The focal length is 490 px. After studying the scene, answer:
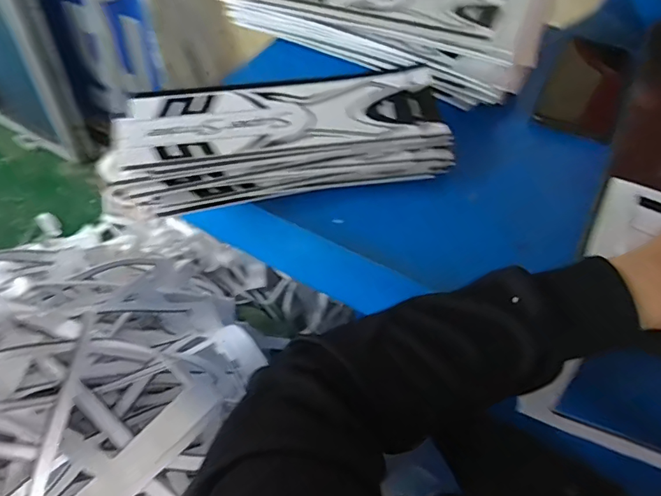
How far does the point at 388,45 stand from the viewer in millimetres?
520

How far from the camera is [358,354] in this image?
30.4cm

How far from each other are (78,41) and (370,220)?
1.73m

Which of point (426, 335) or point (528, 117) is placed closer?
point (426, 335)

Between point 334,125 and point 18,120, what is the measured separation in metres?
2.21

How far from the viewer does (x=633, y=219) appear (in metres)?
0.40

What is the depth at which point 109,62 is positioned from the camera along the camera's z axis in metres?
1.75

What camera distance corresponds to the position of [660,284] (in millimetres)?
287

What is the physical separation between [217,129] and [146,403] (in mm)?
305

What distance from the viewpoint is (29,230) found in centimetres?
179.7

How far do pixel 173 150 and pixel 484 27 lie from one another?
0.34 meters

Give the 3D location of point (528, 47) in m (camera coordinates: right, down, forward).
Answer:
(0.215, -0.218, 0.524)

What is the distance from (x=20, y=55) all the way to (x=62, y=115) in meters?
0.23

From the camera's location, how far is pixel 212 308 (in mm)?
640

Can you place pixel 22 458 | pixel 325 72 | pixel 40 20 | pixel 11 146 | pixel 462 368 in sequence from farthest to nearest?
pixel 11 146 > pixel 40 20 > pixel 325 72 > pixel 22 458 > pixel 462 368

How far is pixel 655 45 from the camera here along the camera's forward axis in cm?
53.0

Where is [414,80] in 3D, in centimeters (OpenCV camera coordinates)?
(8.2, -16.3, 47.4)

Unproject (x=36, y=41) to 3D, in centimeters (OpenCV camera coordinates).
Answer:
(-101.9, -71.5, 173.9)

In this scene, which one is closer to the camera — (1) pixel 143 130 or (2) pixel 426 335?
(2) pixel 426 335

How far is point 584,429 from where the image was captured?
372 millimetres

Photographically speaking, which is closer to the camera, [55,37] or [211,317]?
[211,317]

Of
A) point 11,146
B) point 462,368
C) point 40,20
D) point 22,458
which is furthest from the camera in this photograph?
point 11,146

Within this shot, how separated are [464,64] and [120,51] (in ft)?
5.15
